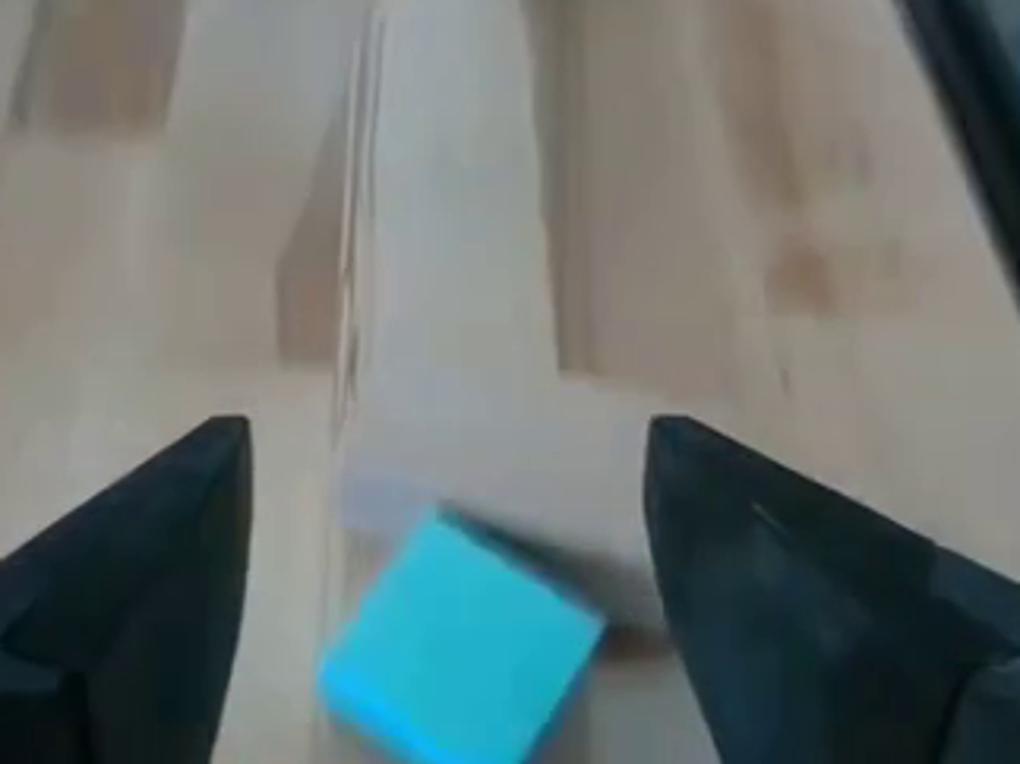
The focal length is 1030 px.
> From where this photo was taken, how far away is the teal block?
approx. 14.2 centimetres
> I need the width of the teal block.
approx. 3.1 centimetres
